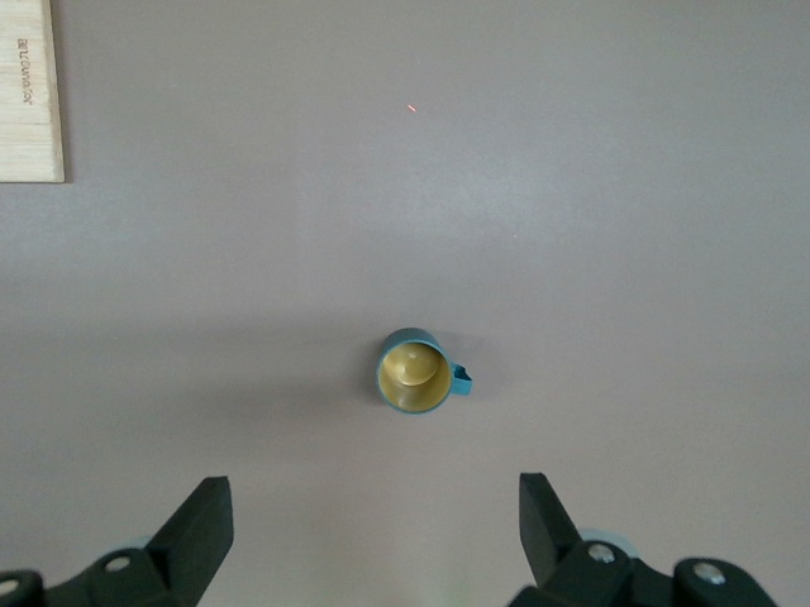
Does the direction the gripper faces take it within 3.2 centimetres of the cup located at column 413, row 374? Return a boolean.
False
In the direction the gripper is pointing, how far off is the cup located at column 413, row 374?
42.6 centimetres more.
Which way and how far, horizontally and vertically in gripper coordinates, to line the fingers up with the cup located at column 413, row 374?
The gripper should go 2.1 centimetres right and 7.4 centimetres down.
